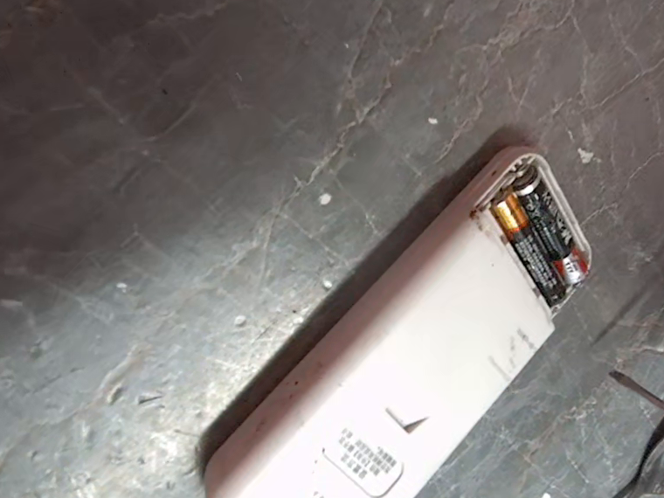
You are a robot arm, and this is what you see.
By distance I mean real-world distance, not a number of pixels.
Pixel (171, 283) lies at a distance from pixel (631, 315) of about 0.171 m.
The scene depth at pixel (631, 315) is 0.218 m.
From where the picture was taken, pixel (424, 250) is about 0.166 m away.
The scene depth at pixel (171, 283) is 0.153 m.
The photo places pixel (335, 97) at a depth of 0.158 m.
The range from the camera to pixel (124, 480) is 0.159 m.
